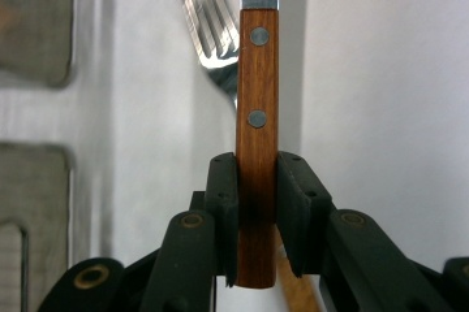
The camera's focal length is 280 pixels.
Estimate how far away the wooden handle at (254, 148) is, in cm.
8.4
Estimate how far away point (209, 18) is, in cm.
14.6
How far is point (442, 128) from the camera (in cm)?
13.3
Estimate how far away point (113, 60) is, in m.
0.153
